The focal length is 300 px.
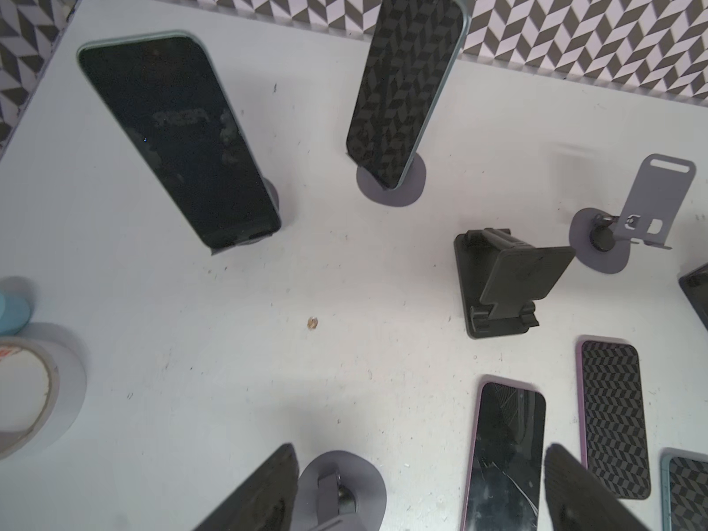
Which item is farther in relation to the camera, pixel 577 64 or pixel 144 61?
pixel 577 64

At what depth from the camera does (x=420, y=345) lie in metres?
0.302

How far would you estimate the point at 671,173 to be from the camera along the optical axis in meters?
0.246

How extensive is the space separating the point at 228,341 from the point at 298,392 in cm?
8.3

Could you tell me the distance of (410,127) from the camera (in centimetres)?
26.9

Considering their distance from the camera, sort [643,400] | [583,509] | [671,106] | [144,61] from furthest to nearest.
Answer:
1. [671,106]
2. [643,400]
3. [144,61]
4. [583,509]

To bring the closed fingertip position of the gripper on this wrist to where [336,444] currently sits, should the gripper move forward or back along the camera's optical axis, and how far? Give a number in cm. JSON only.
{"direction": "forward", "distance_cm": 18.9}

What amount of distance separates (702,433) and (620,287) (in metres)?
0.174

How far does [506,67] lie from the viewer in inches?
17.90

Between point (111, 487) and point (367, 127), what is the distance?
1.200 feet

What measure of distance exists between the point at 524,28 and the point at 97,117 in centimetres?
54.0

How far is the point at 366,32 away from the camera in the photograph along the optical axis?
46.5cm

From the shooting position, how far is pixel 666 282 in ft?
1.011

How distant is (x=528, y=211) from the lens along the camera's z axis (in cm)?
35.0

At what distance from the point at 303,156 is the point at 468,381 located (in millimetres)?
307

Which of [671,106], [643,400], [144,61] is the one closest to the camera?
[144,61]

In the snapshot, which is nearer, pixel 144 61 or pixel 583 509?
pixel 583 509

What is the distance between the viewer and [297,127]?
1.315ft

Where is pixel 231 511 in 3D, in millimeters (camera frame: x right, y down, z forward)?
(-26, 50, 67)

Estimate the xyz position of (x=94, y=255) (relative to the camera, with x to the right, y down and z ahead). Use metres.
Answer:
(-0.247, -0.006, 0.353)

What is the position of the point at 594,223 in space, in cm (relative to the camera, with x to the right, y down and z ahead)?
(31.2, -5.4, 33.8)

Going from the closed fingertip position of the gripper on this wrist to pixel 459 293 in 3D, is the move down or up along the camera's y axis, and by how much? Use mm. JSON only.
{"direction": "up", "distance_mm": 28}

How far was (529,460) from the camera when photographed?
25.0cm

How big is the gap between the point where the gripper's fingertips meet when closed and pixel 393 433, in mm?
211

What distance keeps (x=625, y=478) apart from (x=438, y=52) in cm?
40.8

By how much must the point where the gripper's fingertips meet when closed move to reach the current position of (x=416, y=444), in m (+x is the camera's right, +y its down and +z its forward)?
(0.041, 0.104, 0.183)
